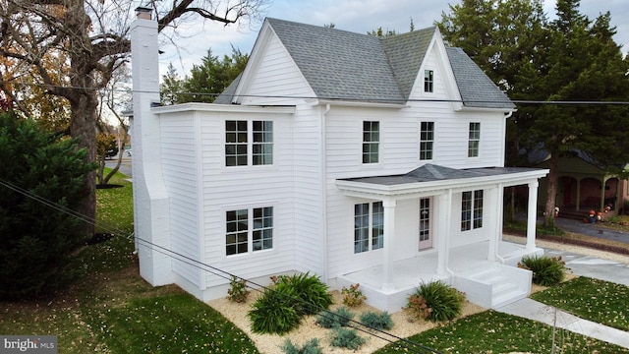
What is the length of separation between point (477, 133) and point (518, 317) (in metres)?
7.75

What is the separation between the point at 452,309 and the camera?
38.9ft

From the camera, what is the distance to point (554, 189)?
904 inches

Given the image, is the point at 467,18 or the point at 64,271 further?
the point at 467,18

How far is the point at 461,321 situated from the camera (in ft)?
38.2

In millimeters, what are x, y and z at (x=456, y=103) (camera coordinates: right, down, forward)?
(5090, -2624, 15898)

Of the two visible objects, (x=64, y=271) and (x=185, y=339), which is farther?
(x=64, y=271)

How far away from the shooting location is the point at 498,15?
79.7ft

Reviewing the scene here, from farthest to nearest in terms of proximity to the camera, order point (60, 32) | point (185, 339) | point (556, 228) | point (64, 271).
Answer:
point (556, 228)
point (60, 32)
point (64, 271)
point (185, 339)

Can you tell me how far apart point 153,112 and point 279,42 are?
4.44 m

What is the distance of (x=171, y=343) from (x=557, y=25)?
77.3ft

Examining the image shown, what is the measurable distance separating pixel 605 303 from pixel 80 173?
608 inches

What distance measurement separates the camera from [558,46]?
21031mm

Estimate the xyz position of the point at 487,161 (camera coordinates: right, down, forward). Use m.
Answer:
(7.00, -0.61, 17.91)

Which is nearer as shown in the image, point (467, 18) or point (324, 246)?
point (324, 246)

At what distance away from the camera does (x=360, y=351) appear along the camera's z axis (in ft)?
32.3

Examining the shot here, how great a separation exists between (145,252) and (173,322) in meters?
3.45

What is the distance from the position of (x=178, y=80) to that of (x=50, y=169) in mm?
26502

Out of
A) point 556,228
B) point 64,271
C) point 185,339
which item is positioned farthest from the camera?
point 556,228

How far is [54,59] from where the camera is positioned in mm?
19062

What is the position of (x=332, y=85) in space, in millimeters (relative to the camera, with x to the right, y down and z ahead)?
(545, -2756, 13305)

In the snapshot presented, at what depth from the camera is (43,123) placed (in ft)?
74.5

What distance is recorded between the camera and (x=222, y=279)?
12.5m
